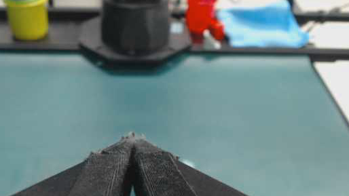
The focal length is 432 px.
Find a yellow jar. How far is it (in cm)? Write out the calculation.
Position in the image: (27, 9)
Edges: (7, 9), (47, 9)
Apparent size = 47 - 7 = 40 px
Actual size ≈ 8.8 cm
Depth = focal length · actual size / apparent size = 432 · 8.8 / 40 = 95.0 cm
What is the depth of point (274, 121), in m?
0.67
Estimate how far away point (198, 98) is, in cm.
74.1
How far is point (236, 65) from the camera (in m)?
0.88
